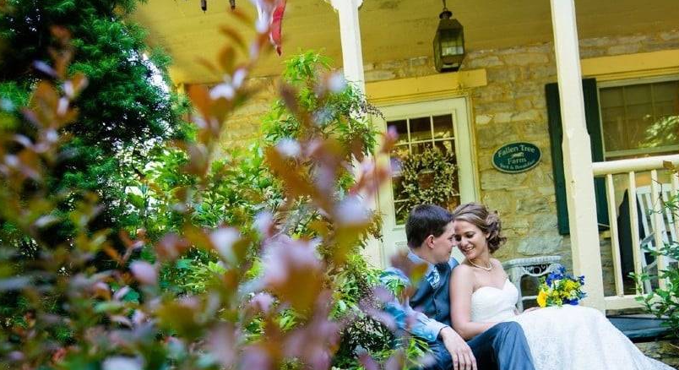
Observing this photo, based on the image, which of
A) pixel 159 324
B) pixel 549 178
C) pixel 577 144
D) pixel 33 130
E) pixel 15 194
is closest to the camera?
pixel 159 324

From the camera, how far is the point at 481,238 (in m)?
3.18

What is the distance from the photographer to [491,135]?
6211mm

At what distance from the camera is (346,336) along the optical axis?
2.27 meters

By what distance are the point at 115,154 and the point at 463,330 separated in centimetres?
187

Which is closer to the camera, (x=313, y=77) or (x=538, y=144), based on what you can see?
(x=313, y=77)

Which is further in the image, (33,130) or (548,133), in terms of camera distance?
(548,133)

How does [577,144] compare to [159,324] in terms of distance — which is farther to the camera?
[577,144]

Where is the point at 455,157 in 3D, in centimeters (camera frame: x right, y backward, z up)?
(125, -630, 28)

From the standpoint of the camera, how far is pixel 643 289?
393 centimetres

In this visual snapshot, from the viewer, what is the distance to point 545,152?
6109mm

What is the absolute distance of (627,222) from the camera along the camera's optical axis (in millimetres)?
5169

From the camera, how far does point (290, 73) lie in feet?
8.81

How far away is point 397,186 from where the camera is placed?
6240mm

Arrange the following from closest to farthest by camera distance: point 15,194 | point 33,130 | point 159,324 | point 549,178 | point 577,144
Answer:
point 159,324 → point 15,194 → point 33,130 → point 577,144 → point 549,178

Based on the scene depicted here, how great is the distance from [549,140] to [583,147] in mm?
2474

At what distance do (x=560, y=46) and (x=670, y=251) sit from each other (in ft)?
5.18

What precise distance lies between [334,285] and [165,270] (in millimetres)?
984

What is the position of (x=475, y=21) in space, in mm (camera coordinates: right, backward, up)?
(1370, -6050, 1614)

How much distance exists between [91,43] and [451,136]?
4331 millimetres

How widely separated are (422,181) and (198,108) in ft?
18.9

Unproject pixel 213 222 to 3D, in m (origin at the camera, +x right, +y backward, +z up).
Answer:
(-0.52, -2.40, -0.16)

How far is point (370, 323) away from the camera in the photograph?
2297mm
